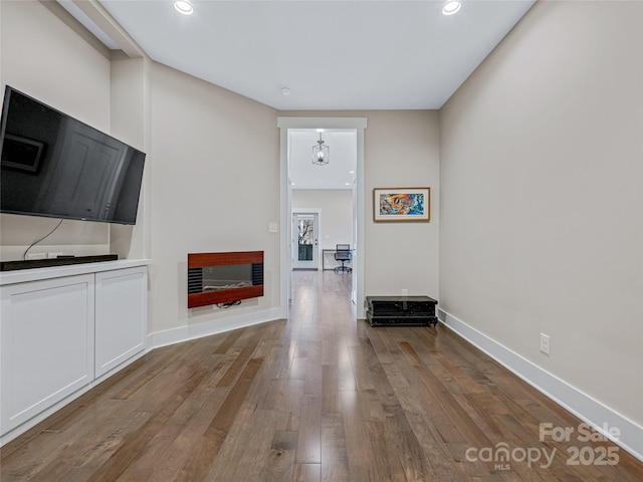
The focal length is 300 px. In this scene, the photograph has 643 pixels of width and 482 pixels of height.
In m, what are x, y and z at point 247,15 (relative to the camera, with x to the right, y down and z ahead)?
(-0.57, -1.74, 2.29)

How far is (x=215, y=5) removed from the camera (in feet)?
7.22

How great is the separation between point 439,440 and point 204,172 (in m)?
3.14

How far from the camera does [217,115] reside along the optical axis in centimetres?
338

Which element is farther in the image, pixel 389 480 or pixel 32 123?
pixel 32 123

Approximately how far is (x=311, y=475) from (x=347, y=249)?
343 inches

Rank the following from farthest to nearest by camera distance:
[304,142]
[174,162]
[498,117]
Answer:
[304,142], [174,162], [498,117]

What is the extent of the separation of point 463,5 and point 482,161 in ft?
4.23

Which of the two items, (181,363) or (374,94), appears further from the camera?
(374,94)

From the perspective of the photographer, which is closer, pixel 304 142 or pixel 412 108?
pixel 412 108

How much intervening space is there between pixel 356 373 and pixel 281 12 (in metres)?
2.84

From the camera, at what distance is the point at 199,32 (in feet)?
8.15

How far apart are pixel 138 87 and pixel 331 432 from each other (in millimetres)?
3251

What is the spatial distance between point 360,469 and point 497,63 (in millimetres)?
3182

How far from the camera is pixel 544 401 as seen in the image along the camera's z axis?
6.31 feet

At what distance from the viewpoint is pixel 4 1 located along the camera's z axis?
1858mm

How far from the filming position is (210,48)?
8.83 feet

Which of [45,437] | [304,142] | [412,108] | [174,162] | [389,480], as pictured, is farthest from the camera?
[304,142]

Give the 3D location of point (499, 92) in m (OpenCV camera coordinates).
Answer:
(1.55, -1.29, 2.58)

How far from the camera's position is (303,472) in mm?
1334

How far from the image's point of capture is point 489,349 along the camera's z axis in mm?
2689

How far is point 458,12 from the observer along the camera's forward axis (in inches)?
88.0

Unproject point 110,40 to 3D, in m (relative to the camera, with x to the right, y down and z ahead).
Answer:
(-1.86, -1.76, 2.61)
